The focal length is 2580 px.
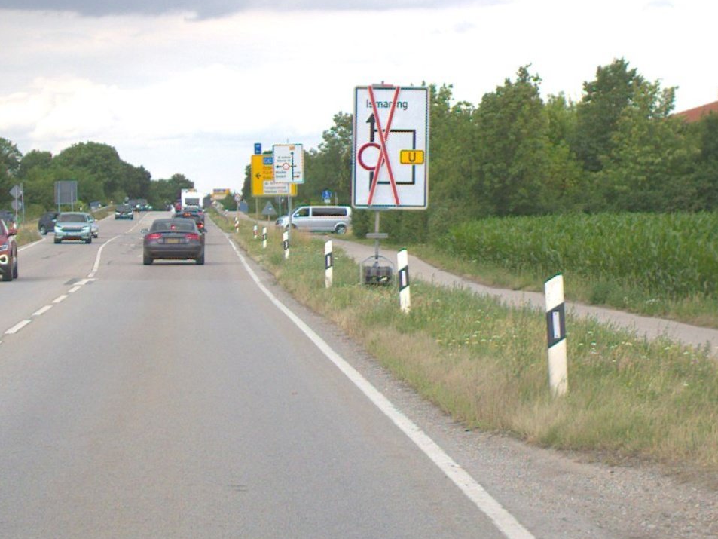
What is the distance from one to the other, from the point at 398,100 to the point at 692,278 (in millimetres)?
8721

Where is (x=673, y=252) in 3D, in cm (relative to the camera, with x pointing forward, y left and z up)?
(5045, -607, 32)

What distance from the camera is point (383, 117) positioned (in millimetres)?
42457

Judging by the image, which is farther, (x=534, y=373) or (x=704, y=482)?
(x=534, y=373)

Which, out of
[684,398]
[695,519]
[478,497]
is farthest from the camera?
[684,398]

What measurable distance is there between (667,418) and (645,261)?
37.8 m

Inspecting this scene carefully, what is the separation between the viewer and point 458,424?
18.5m

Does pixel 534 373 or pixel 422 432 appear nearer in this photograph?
pixel 422 432

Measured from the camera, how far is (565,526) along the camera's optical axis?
12521 mm

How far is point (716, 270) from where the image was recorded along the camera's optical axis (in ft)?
153

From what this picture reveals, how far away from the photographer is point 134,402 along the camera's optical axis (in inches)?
801

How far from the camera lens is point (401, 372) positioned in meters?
24.2

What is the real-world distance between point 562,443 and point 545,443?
1.51 feet

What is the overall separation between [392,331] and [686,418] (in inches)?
530

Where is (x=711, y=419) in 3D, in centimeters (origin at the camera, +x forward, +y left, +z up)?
(1575, -212, -90)

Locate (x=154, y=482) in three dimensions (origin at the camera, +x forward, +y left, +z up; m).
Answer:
(14.38, 1.14, -1.18)

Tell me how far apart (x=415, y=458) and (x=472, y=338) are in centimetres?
875

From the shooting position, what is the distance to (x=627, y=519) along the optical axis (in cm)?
1294

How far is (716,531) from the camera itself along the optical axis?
12.5 meters

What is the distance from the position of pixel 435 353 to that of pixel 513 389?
5.58 meters

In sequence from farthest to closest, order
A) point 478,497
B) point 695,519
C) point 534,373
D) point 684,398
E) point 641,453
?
1. point 534,373
2. point 684,398
3. point 641,453
4. point 478,497
5. point 695,519

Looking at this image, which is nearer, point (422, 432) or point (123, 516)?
point (123, 516)

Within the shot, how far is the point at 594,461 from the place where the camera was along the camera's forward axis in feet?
50.1
